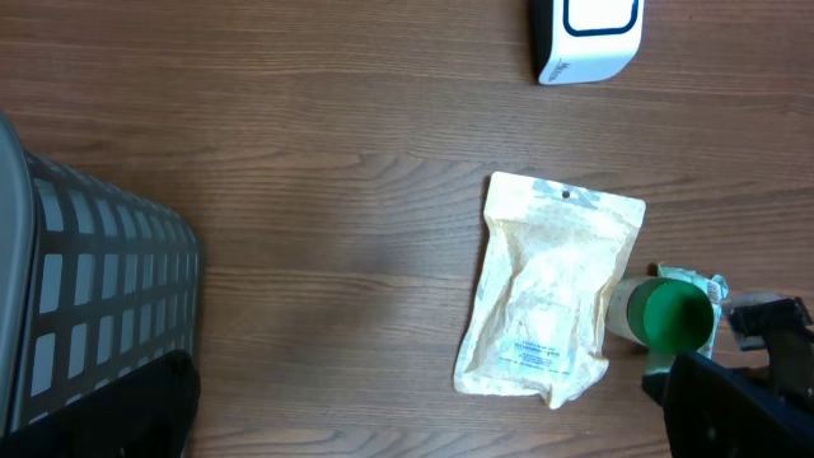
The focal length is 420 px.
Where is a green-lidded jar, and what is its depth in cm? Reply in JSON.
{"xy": [659, 307], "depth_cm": 36.0}
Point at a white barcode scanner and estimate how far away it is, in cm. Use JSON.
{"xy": [586, 29], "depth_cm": 38.4}
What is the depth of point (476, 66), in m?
0.44
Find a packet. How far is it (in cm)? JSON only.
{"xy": [564, 228], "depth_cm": 41.9}
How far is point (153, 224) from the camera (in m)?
0.29
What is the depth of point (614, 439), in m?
0.44
